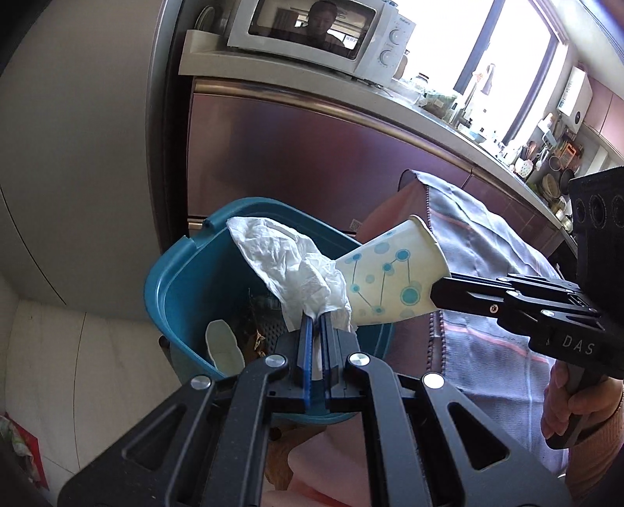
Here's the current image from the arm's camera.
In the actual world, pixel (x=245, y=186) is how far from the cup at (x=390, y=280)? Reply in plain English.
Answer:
Going straight from pixel (x=245, y=186) to the cup at (x=390, y=280) covers 425 mm.
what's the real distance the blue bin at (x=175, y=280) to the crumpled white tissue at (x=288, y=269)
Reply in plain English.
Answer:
The real-world distance between the blue bin at (x=175, y=280) and the crumpled white tissue at (x=288, y=269) is approximately 119 mm.
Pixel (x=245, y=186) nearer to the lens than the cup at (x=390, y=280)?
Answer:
No
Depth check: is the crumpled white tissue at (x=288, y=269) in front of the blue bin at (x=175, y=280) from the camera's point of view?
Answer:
Yes
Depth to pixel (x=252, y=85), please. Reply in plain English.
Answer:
From the viewpoint of this photo, pixel (x=252, y=85) is 329 mm away.
